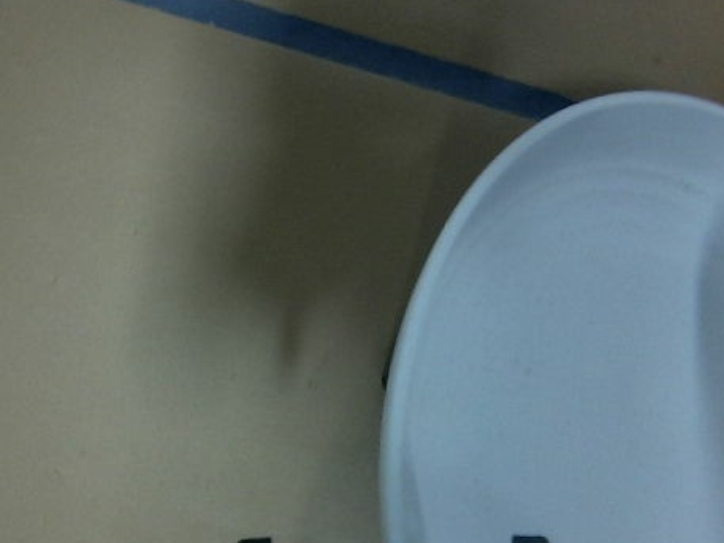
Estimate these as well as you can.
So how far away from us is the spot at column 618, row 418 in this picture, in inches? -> Somewhere near 8.3 inches.
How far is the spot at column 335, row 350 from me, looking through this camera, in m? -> Around 0.248 metres.
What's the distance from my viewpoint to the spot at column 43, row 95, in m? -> The spot at column 43, row 95 sits about 0.229 metres away.
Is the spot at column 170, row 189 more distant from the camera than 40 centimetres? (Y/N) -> N
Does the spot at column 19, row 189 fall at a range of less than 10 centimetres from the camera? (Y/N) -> N
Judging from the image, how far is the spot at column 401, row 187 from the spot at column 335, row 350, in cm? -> Best guess: 5.9 centimetres.
